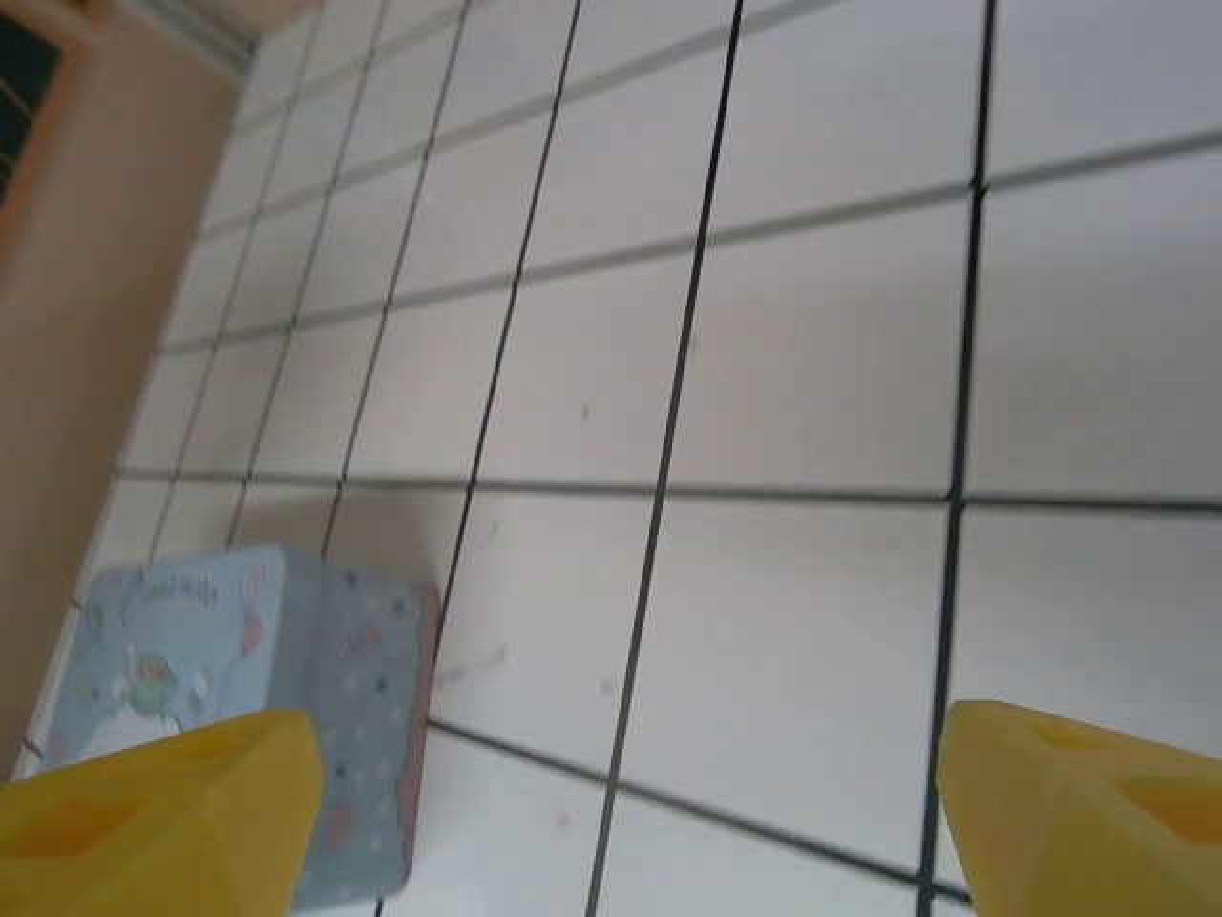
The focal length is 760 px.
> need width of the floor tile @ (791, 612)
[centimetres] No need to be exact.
9 centimetres
